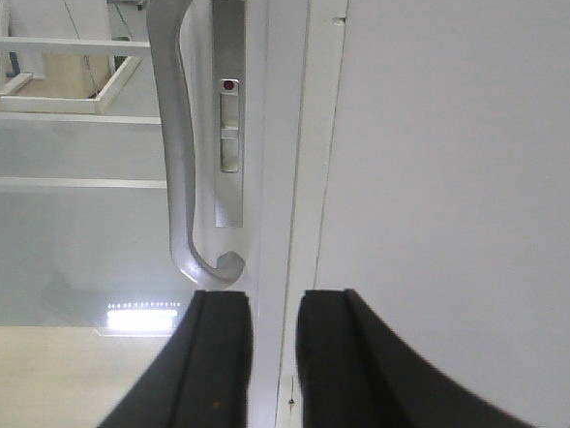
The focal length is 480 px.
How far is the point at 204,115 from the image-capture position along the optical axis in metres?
0.399

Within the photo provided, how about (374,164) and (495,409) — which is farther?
(374,164)

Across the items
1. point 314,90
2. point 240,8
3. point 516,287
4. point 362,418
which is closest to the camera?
point 362,418

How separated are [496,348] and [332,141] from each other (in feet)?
1.222

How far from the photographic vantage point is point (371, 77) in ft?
1.342

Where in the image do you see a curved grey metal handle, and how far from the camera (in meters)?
(174,144), 0.361 meters

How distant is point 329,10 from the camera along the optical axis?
0.373m

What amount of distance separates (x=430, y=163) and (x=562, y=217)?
16.8 cm

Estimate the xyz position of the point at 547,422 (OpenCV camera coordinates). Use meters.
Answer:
(0.377, 0.300, 0.713)

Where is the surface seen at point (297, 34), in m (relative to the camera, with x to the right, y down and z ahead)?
(0.010, -0.143, 0.375)

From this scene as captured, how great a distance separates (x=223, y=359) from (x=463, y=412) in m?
0.039

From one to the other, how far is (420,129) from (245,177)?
0.168 metres

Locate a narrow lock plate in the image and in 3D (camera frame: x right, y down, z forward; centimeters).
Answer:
[227,114], at (-4.8, -8.4, 40.1)

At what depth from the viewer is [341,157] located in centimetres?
44.9

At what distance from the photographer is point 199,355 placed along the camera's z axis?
0.283 ft

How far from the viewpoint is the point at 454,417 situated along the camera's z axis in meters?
0.070

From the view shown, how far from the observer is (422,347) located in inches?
24.04

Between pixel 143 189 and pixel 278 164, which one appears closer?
pixel 278 164

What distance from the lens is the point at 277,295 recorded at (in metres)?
0.534
